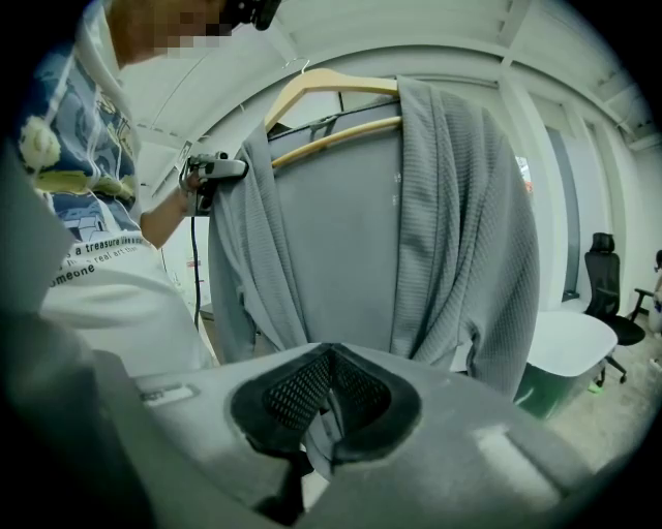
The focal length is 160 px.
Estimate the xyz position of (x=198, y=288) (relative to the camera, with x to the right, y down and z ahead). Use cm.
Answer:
(-32.9, 6.1, 31.2)

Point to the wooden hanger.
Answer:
[329, 78]

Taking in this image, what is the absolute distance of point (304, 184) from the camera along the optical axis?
17.5 cm

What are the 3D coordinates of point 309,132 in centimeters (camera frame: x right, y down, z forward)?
(-2.9, -16.7, 16.4)

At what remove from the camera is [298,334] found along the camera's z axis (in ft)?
0.65

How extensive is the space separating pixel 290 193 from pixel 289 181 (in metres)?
0.02

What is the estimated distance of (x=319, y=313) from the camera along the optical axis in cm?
19.5

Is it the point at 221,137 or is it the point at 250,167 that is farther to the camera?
the point at 221,137

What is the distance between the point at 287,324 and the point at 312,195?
0.558 ft

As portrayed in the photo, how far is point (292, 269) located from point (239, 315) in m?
0.15

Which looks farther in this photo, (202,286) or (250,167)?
(202,286)

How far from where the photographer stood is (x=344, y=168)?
15.4 centimetres

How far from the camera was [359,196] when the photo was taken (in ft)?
0.51

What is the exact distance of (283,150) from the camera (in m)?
0.18

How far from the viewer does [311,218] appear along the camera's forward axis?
0.18m

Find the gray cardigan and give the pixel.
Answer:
(341, 239)

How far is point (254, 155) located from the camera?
18.2 cm

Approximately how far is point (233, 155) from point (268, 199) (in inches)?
64.81
